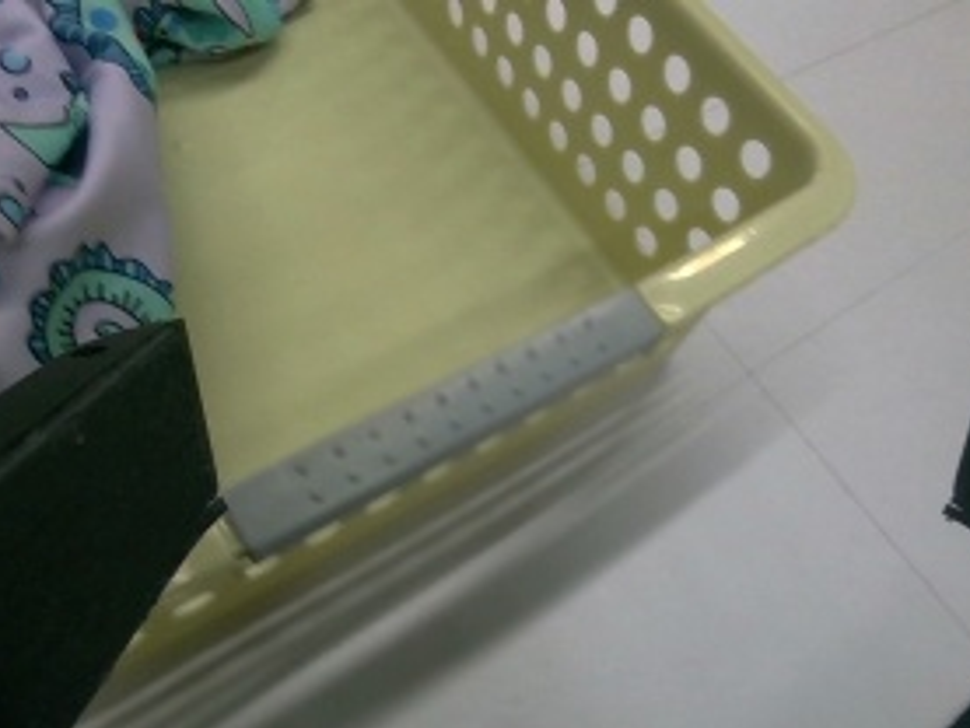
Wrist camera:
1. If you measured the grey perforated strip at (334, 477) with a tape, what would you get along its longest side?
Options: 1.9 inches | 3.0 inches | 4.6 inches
3.0 inches
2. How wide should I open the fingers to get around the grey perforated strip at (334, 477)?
0.4 inches
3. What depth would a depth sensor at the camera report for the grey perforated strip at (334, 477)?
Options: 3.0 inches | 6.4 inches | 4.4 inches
4.4 inches
